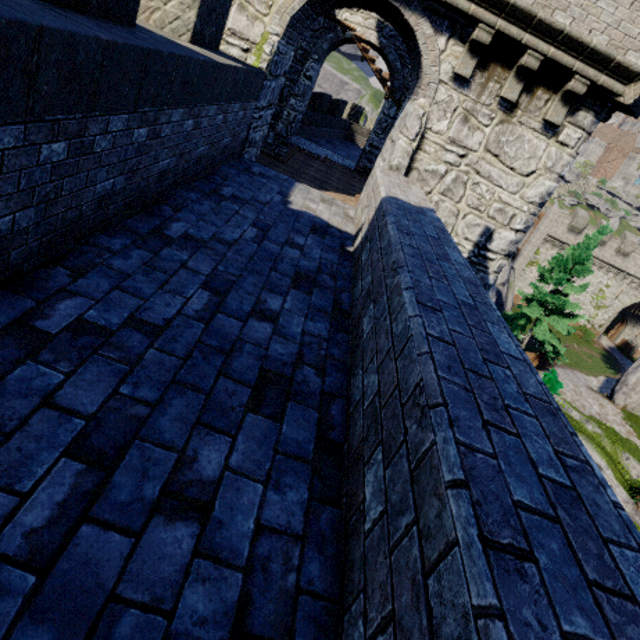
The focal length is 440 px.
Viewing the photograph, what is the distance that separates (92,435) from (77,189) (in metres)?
2.10

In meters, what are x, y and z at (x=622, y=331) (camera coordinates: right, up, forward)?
(36.77, -1.23, 52.91)

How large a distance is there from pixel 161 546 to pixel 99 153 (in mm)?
3045

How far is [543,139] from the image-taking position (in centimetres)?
855

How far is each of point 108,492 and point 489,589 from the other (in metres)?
1.78

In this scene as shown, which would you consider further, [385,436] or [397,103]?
[397,103]

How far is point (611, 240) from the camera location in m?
45.2

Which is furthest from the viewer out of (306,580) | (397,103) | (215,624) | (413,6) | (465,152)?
(397,103)

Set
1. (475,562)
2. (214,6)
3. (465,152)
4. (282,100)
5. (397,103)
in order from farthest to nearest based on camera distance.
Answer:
1. (282,100)
2. (397,103)
3. (465,152)
4. (214,6)
5. (475,562)

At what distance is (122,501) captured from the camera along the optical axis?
7.33ft

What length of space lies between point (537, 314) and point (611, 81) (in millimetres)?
22761

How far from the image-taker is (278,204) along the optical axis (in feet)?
24.2

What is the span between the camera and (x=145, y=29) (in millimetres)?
4897

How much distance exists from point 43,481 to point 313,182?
10.9 meters

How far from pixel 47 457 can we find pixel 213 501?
84 cm

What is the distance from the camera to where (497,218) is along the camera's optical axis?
368 inches

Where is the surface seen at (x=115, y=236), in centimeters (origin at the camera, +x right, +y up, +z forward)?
(-196, 81, 431)

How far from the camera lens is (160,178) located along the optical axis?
17.2ft

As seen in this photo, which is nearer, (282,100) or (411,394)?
(411,394)

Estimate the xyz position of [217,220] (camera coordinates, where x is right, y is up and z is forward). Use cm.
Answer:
(-132, 130, 571)

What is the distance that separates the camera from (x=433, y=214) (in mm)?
6599

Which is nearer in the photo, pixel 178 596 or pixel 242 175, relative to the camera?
pixel 178 596

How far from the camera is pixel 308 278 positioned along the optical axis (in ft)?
17.8
